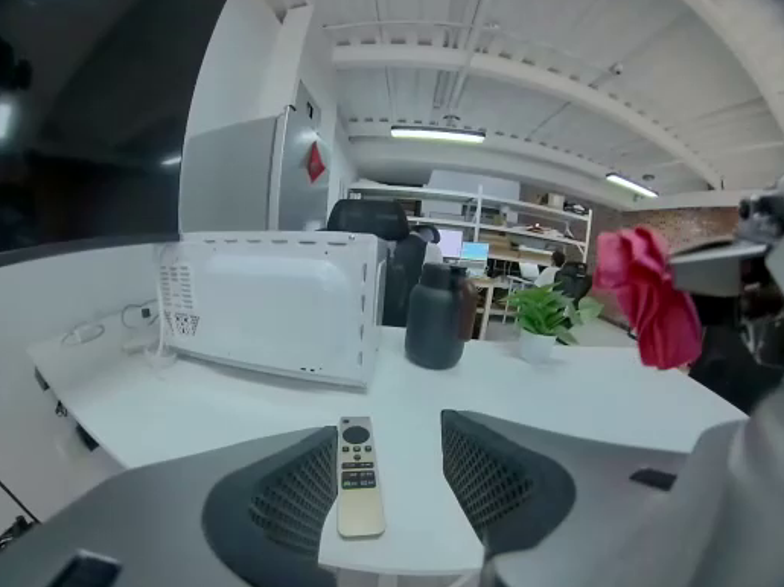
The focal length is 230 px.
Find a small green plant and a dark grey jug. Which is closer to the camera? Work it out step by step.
Small green plant: at (545, 317), depth ≈ 52.1 cm
Dark grey jug: at (434, 314), depth ≈ 44.7 cm
Depths: 44.7 < 52.1
Closer: dark grey jug
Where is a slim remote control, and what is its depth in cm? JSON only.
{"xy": [358, 475], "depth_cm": 21.2}
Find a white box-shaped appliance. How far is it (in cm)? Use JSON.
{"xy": [271, 304], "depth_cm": 33.1}
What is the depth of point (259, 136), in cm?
69.2
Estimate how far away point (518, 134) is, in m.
2.763
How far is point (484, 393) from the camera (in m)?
0.404
